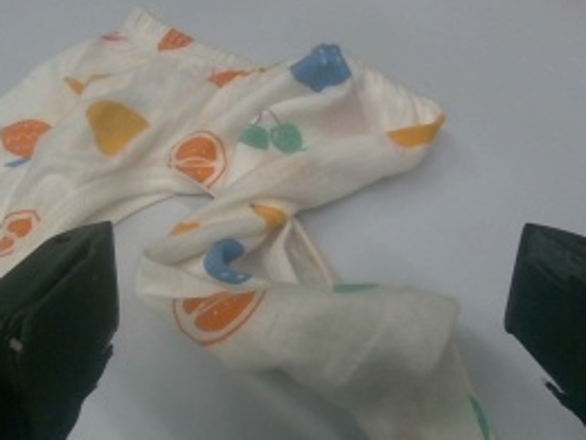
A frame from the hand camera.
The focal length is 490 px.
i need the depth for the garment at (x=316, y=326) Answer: Around 0.145 metres.
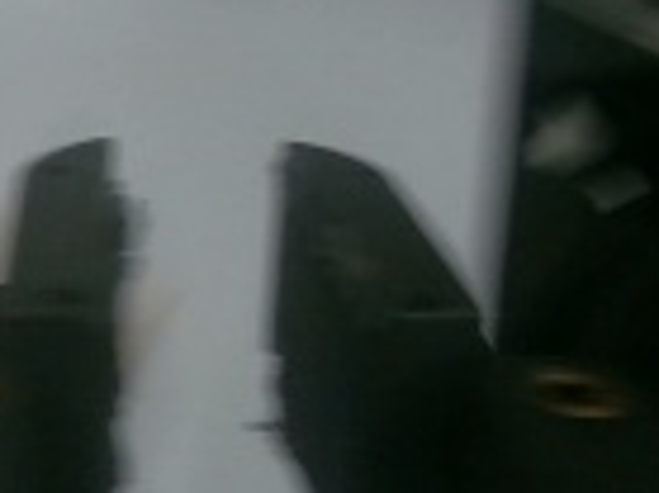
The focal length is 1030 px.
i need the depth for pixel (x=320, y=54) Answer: Around 0.233 metres.
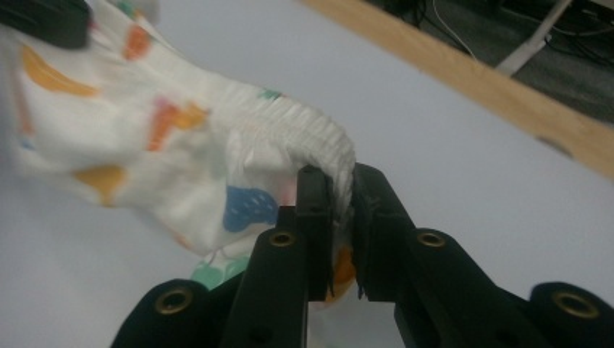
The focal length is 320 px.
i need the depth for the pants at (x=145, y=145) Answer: Around 0.139 metres.
